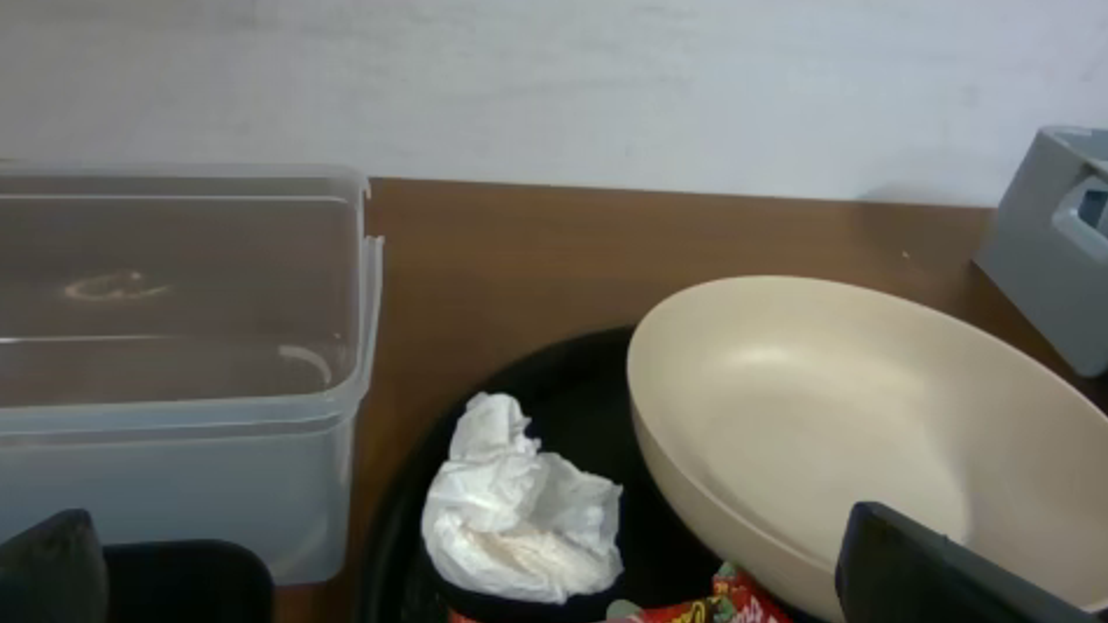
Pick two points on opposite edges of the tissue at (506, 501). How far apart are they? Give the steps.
True size ≈ 7.7 cm
Edge pixels: (439, 473), (617, 548)
Size in the image = sqrt((617 - 439)^2 + (548 - 473)^2) = 193 px
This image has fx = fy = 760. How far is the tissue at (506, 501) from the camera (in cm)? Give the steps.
Distance = focal length * true size / size in the image = 760 * 7.7 / 193 = 30.3 cm
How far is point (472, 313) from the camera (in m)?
0.461
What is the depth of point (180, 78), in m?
0.586
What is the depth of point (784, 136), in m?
0.621
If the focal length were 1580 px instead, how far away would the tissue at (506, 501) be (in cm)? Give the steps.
Distance = focal length * true size / size in the image = 1580 * 7.7 / 193 = 63.0 cm
